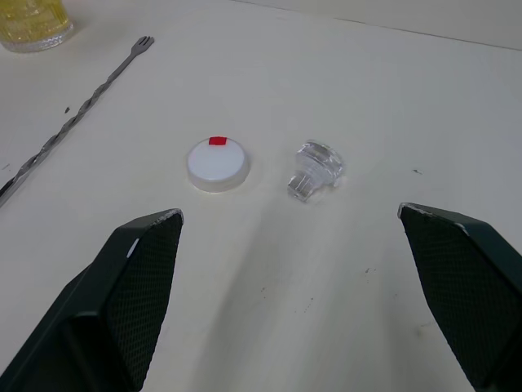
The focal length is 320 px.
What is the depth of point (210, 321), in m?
0.156
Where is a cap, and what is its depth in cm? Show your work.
Pixel: (218, 162)
Edge pixels: (186, 164), (249, 164)
Apparent size = 249 - 186 = 63 px
Actual size ≈ 4.1 cm
Distance from the camera = focal length · actual size / apparent size = 320 · 4.1 / 63 = 20.8 cm
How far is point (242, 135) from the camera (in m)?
0.236
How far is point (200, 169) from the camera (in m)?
0.205
